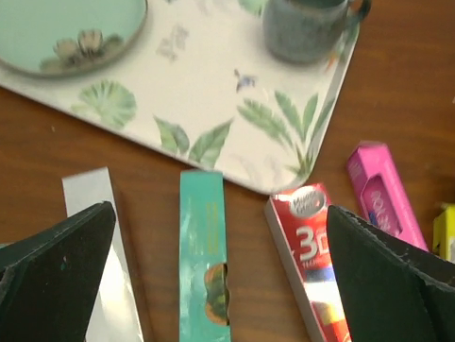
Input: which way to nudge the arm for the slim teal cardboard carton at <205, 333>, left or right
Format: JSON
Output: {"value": "left"}
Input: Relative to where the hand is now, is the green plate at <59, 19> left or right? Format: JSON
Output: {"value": "left"}
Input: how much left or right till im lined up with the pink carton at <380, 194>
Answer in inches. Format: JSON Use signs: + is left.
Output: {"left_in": -5.9}
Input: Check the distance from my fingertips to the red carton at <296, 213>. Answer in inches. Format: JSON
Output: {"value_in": 8.0}
